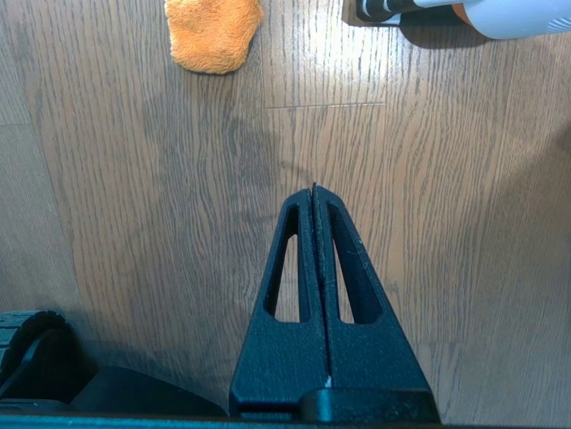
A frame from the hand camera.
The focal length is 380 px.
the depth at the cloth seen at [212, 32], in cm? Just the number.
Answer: 35.3
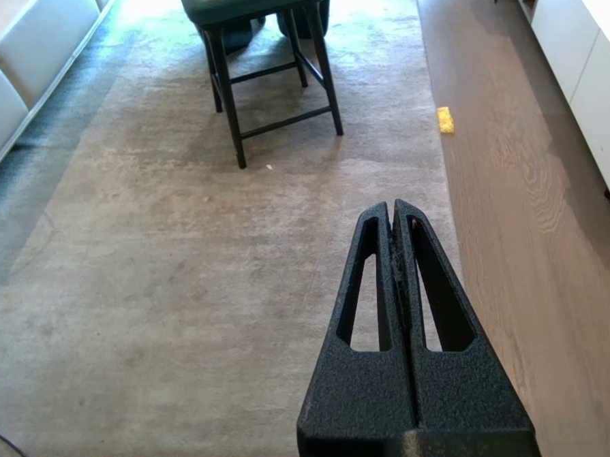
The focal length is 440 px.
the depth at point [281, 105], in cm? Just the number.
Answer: 189.2
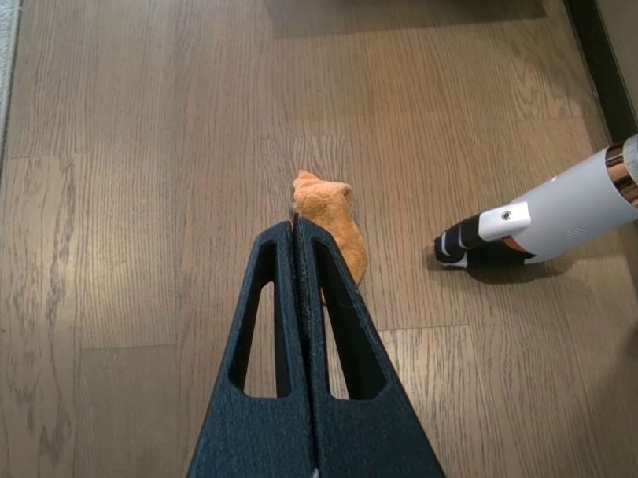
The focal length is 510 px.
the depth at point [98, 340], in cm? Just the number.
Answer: 63.2
